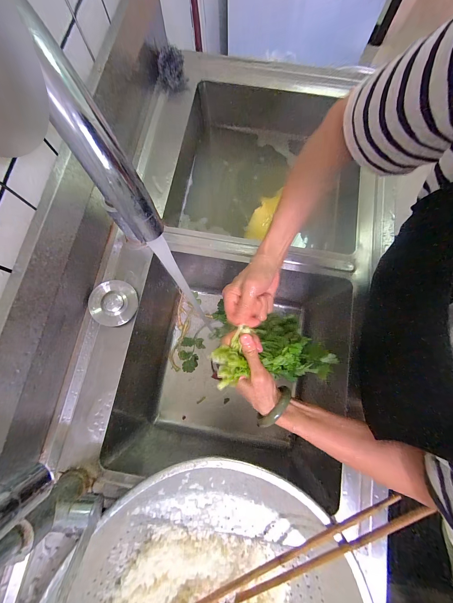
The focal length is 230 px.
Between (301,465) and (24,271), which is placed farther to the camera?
(301,465)

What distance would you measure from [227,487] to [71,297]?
15.53 inches

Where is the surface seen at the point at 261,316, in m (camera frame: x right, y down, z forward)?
(0.049, 0.021, 0.333)

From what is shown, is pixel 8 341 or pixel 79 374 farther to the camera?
pixel 79 374

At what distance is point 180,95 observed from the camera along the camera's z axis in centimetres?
58.2

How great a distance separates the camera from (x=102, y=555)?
1.231 ft

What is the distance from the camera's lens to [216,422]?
2.067 ft

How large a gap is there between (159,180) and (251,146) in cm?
34.1

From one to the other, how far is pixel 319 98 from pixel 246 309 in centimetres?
62.0

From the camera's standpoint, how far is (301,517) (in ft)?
1.157

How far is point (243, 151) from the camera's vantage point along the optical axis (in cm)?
66.5

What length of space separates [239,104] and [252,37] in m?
0.791

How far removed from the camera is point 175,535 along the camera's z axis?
37.8 cm

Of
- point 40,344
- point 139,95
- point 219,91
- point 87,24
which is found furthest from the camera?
point 219,91

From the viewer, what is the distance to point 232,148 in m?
0.658

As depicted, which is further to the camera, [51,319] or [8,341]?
[51,319]

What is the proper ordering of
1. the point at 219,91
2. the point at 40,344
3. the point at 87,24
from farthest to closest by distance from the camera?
the point at 219,91 → the point at 87,24 → the point at 40,344

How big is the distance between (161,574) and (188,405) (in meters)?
0.309

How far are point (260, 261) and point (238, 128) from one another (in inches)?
21.70

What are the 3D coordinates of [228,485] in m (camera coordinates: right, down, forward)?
(0.003, 0.281, 0.359)

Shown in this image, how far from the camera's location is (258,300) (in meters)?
0.330

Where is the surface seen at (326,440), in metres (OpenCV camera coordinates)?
(0.131, 0.183, 0.309)

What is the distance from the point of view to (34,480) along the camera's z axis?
0.431ft
